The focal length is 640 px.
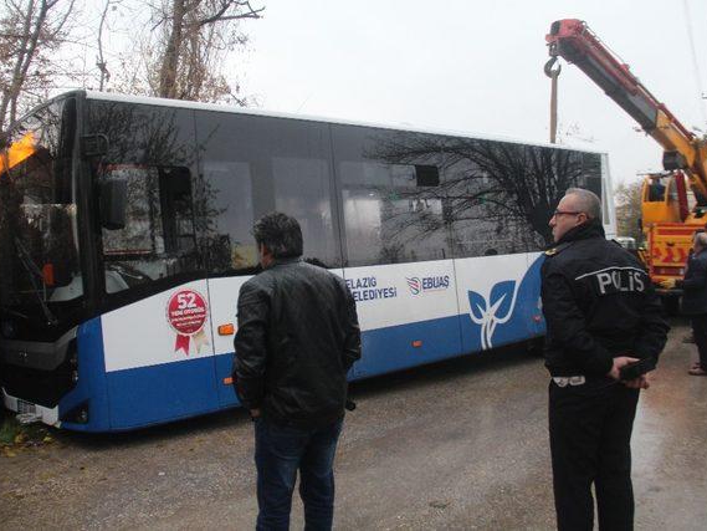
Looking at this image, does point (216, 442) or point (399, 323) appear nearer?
point (216, 442)

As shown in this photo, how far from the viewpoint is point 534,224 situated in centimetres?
983

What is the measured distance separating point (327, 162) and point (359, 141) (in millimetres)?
575

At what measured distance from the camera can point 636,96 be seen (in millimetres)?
13250

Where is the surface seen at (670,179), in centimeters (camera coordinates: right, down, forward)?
(714, -193, 1459)

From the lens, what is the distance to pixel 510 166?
9462 mm

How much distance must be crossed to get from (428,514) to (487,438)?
5.83 feet

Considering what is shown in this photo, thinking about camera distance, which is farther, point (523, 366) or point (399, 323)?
point (523, 366)

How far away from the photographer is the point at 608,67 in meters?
12.7

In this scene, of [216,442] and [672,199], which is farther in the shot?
[672,199]

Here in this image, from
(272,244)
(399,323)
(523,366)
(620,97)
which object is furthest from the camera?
(620,97)

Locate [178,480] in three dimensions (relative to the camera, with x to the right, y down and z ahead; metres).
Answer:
(-1.38, 1.69, 5.06)

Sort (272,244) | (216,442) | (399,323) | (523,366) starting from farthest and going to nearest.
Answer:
(523,366) → (399,323) → (216,442) → (272,244)

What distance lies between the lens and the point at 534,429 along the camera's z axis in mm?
6050

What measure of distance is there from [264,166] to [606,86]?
29.8 feet

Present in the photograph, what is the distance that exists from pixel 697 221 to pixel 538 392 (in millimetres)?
8650

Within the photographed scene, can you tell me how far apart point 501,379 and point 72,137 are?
233 inches

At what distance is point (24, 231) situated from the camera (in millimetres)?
6045

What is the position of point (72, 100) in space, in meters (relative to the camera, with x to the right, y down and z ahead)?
(-2.43, -1.43, 5.55)

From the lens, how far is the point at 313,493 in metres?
3.22

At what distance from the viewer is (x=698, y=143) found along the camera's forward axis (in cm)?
1465

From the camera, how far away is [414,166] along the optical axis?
26.5 ft

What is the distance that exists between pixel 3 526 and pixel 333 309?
2978 millimetres
